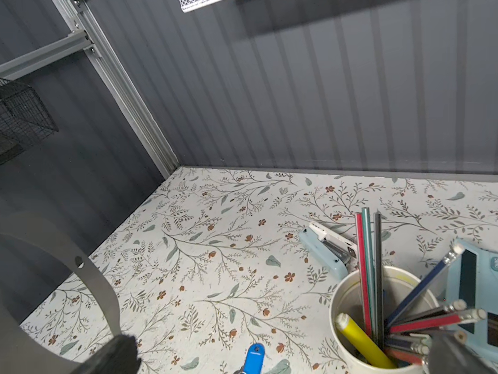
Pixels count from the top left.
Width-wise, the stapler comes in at 51 mm.
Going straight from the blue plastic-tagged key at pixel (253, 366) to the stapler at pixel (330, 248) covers 182 mm.
